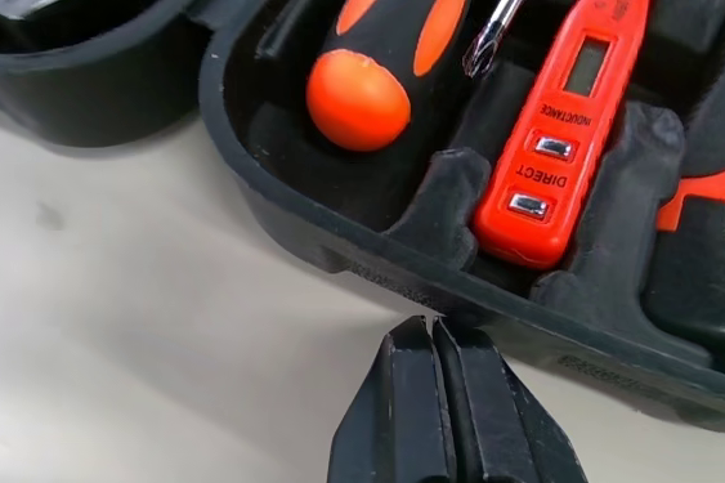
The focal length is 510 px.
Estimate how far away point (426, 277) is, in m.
0.080
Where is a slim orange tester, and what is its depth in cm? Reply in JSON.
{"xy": [528, 210], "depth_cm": 10.1}
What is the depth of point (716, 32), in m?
0.116
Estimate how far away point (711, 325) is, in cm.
9.6
